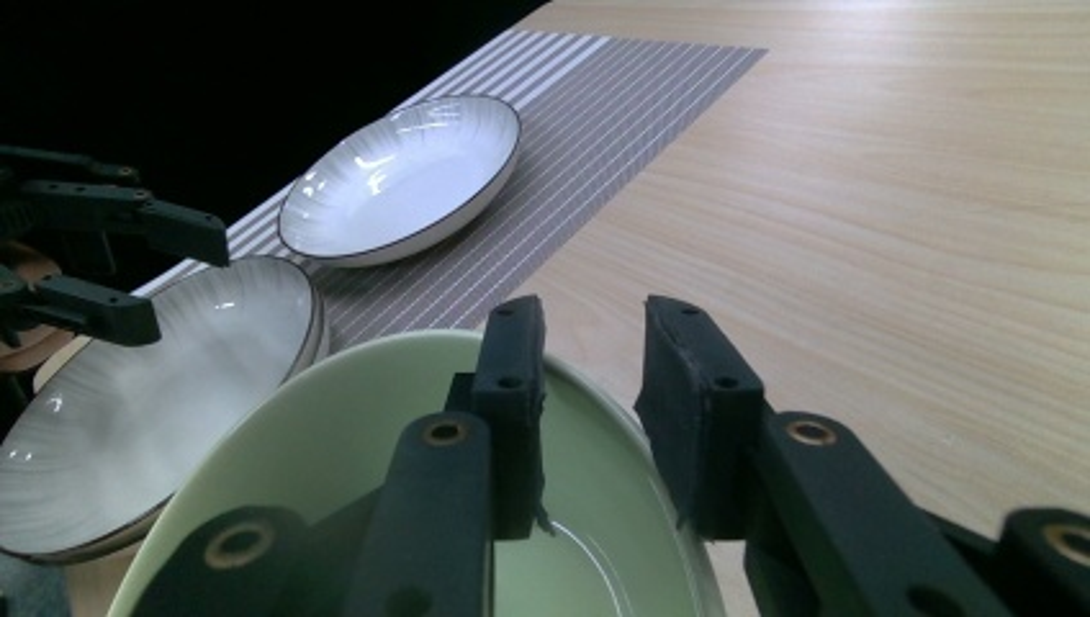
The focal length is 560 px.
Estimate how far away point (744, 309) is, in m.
0.253
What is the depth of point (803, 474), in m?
0.061
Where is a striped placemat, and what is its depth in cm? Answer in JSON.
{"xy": [607, 93], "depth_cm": 43.0}
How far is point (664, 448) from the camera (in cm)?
8.8
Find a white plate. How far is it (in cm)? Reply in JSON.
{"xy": [410, 176], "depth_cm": 43.9}
